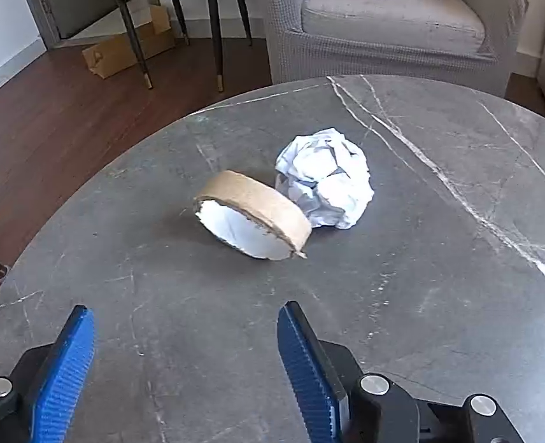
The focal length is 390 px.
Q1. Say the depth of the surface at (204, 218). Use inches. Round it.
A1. Around 8 in.

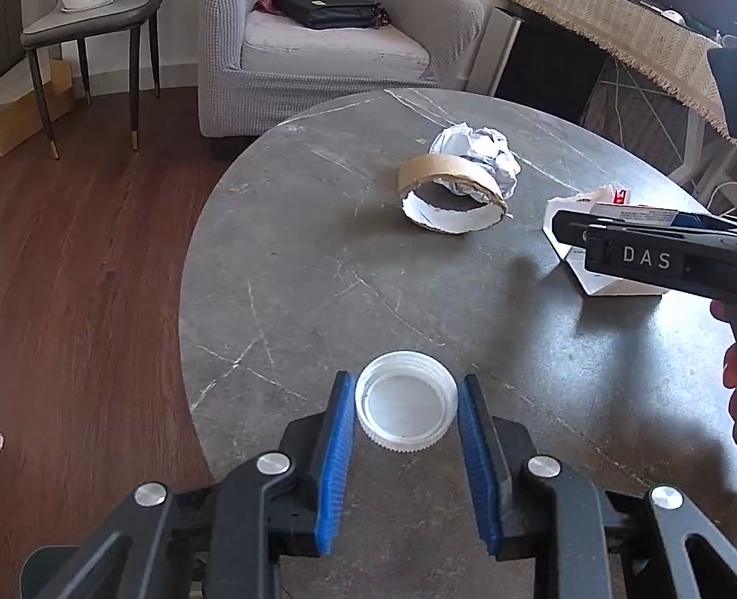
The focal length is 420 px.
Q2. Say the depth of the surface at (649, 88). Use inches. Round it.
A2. Around 46 in.

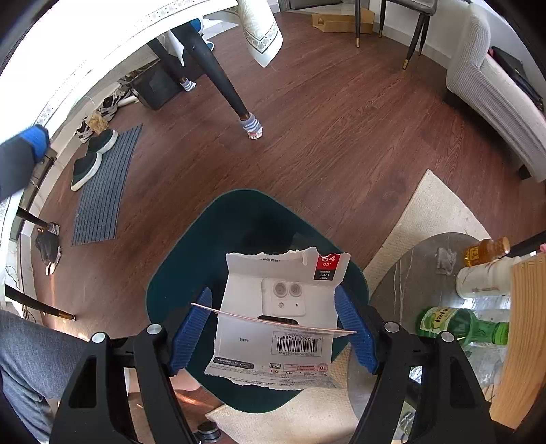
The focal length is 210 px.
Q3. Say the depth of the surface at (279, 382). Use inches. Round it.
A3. Around 4 in.

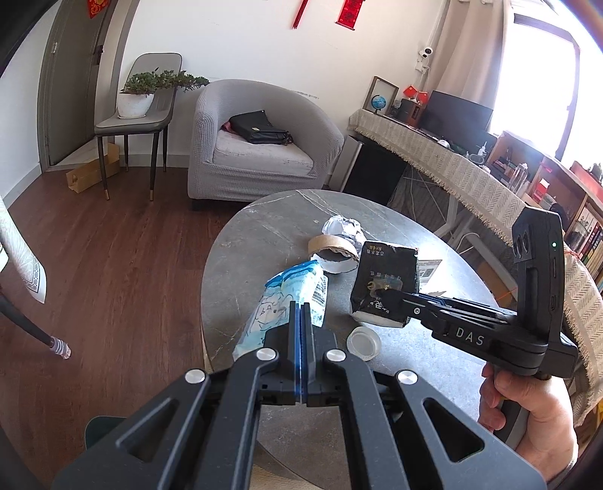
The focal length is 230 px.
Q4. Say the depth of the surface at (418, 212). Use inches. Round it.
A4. Around 61 in.

